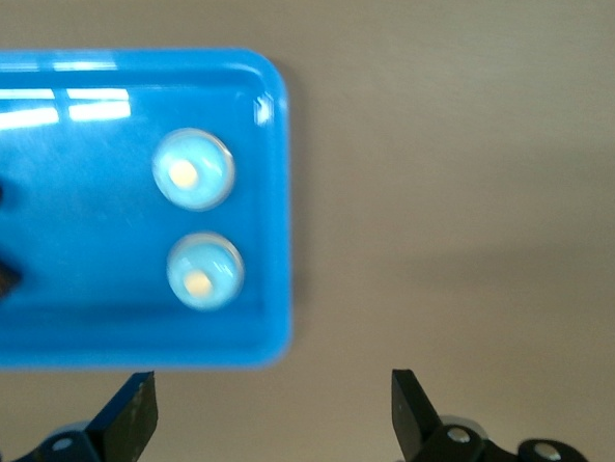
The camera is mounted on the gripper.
- Distance of point (138,389) from the lens (centimeters)?
= 13.2
- How far off is point (277,271) from whoever took this picture (centimeters)?
= 33.2
- Distance between point (277,271) and point (234,315) please
Give it in centimeters.
= 7.3
- camera-to-point (185,458) minus camera-to-point (419,84) (centimeters)?
= 8.3
